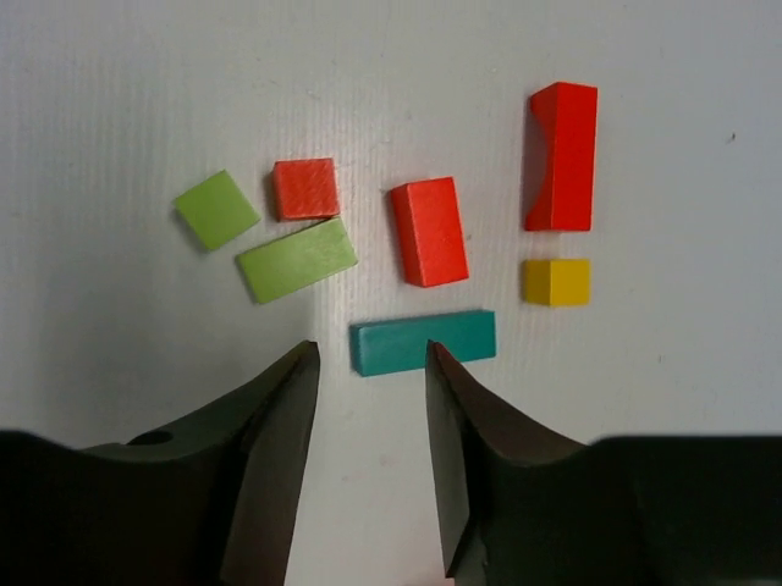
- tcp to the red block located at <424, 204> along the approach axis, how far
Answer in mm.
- 95 mm
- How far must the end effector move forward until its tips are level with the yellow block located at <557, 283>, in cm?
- 8.3 cm
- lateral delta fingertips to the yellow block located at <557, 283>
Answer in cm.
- right: 9.3 cm
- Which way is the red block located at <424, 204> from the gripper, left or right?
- right
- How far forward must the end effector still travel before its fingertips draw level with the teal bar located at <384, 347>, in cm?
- 5.0 cm
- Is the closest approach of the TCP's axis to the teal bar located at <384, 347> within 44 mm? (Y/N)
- N
